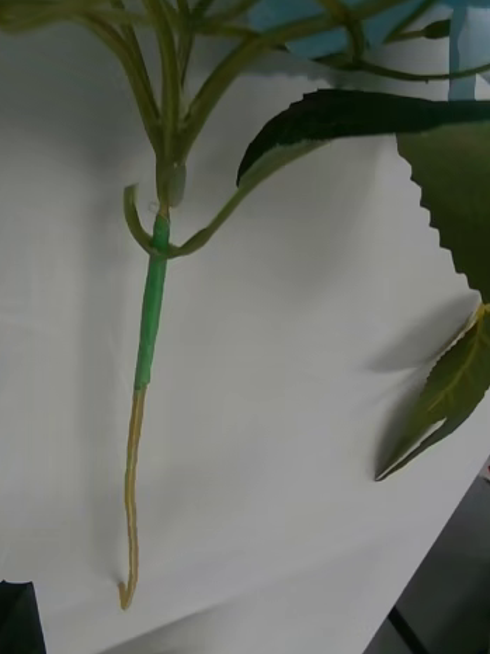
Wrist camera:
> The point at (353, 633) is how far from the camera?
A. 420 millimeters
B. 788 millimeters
A
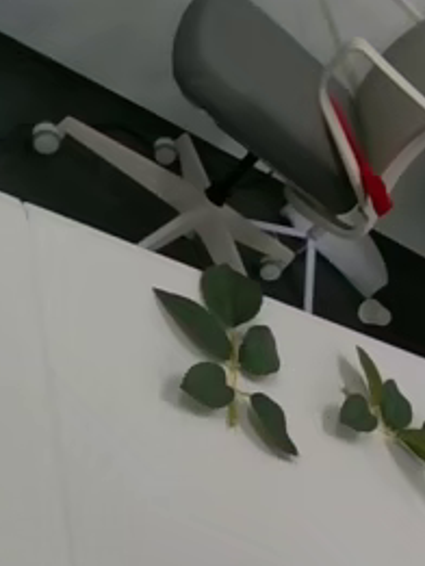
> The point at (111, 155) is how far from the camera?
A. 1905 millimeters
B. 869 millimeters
A
